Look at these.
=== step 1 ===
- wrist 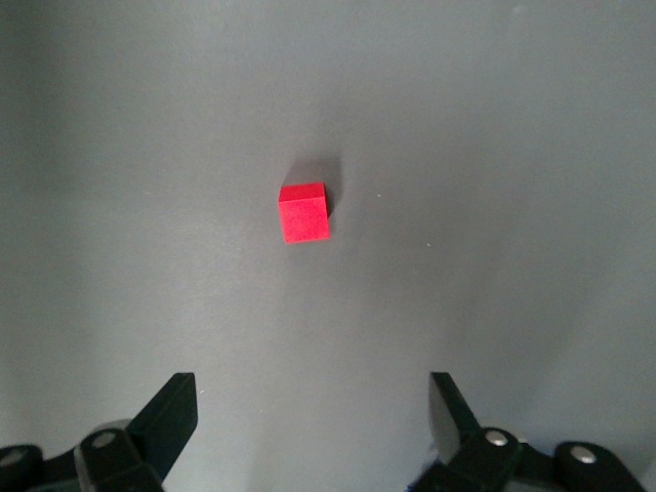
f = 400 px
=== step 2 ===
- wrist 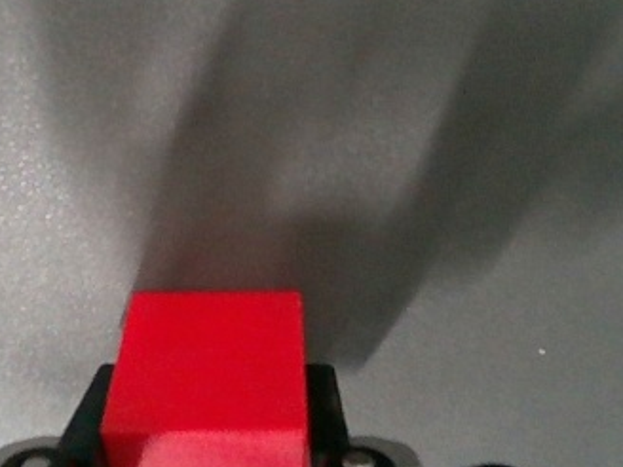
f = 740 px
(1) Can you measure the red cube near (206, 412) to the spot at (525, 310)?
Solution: Best guess: 7.0 cm.
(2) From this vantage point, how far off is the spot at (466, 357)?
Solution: It's roughly 16.5 cm from the lens.
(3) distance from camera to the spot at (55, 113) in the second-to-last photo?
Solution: Somewhere near 29.5 cm.
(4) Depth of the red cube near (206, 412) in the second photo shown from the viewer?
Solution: About 12.9 cm.
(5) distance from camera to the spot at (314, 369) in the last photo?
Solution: 16.1 cm or so.
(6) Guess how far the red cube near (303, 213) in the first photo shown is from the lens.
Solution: I'd estimate 30.2 cm.
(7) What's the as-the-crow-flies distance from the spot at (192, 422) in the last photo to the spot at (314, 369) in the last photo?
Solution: Best guess: 4.0 cm.
